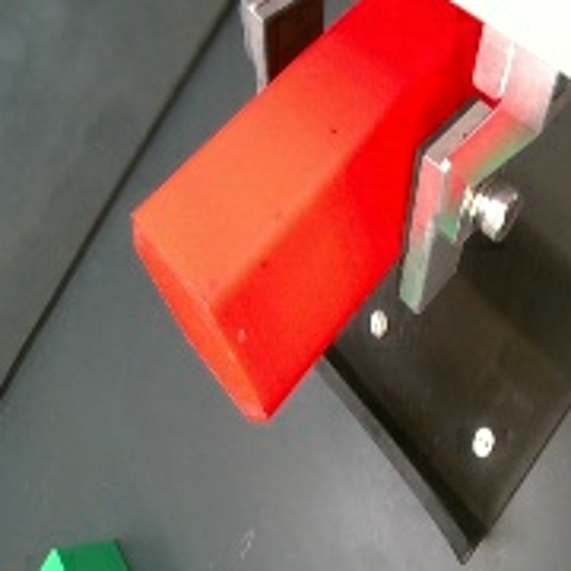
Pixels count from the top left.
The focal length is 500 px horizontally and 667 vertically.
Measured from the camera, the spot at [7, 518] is forty-one centimetres away.
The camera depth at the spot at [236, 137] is twelve centimetres.
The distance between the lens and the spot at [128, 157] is forty-one centimetres.
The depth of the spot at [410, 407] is twenty-seven centimetres.
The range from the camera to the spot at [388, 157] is twelve centimetres.
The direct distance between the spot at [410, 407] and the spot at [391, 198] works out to seventeen centimetres.
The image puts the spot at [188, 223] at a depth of eleven centimetres.
